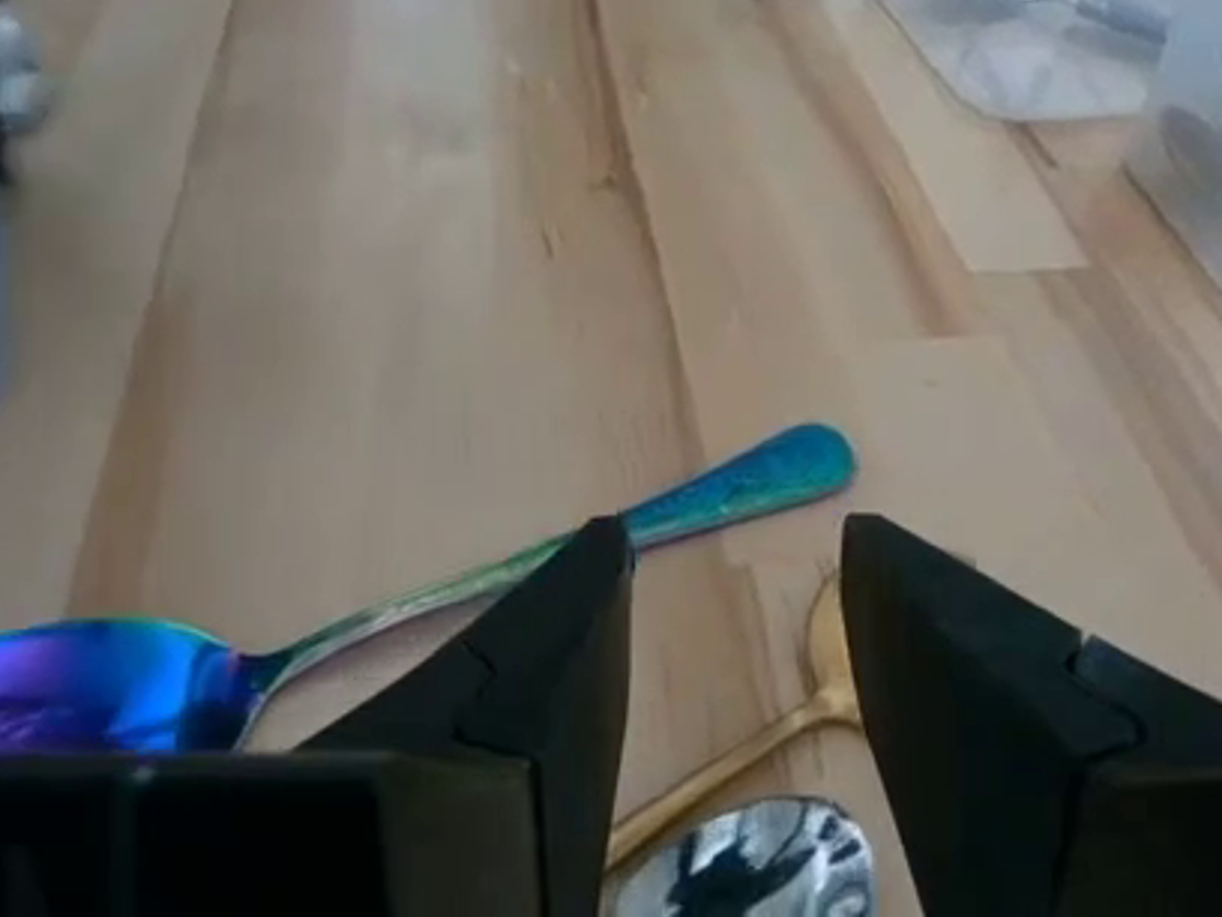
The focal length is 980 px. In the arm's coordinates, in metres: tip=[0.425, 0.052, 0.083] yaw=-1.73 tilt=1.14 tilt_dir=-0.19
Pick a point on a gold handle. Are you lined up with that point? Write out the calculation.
Gold handle: pixel (741, 750)
Going straight down, the gripper lands at: (687, 830)
Gap right in the image ≈ 0.012 m
Gap up in the image ≈ 0.019 m
Image right, in the arm's axes = (cos(yaw), sin(yaw)) = (cos(-1.73), sin(-1.73)) = (-0.159, -0.987)
Image up, in the arm's axes = (-sin(yaw), cos(yaw)) = (0.987, -0.159)
Move = gap right × image right + gap up × image up = 0.012 × (-0.159, -0.987) + 0.019 × (0.987, -0.159) = (0.017, -0.015) m
Goal = tip + move = (0.425, 0.052) + (0.017, -0.015) = (0.442, 0.037) m
Length of the move = √(0.017² + (-0.015)²) = 0.023 m
Lined up (within 0.02 m)? 0.023 ≥ 0.02, so no
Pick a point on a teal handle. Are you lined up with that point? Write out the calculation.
Teal handle: pixel (696, 498)
Going straight down, the gripper lands at: (687, 830)
Gap right in the image ≈ 0.004 m
Gap up in the image ≈ 0.077 m
Image right, in the arm's axes = (cos(yaw), sin(yaw)) = (cos(-1.73), sin(-1.73)) = (-0.159, -0.987)
Image up, in the arm's axes = (-sin(yaw), cos(yaw)) = (0.987, -0.159)
Move = gap right × image right + gap up × image up = 0.004 × (-0.159, -0.987) + 0.077 × (0.987, -0.159) = (0.075, -0.016) m
Goal = tip + move = (0.425, 0.052) + (0.075, -0.016) = (0.500, 0.036) m
Length of the move = √(0.075² + (-0.016)²) = 0.077 m
Lined up (within 0.02 m)? 0.077 ≥ 0.02, so no
